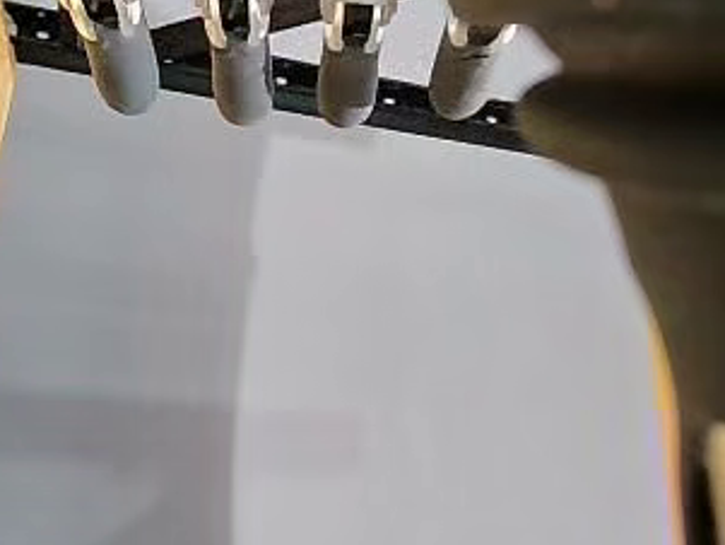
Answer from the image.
How far apart are the surface at x=670, y=343 and the surface at x=169, y=302 in real space, point to point?
Estimated: 77 cm.
How far apart are the surface at x=246, y=338 and the surface at x=656, y=288 in real space, point to point?
Estimated: 76 cm.
How far apart are the surface at x=210, y=290 and the surface at x=567, y=107 in real space, point to point?
Estimated: 77 cm.
If I'm looking through this camera, how far away is the surface at x=246, y=338?
Depth: 81 cm.
distance from camera to the surface at x=140, y=464?
Estimated at 74 cm.
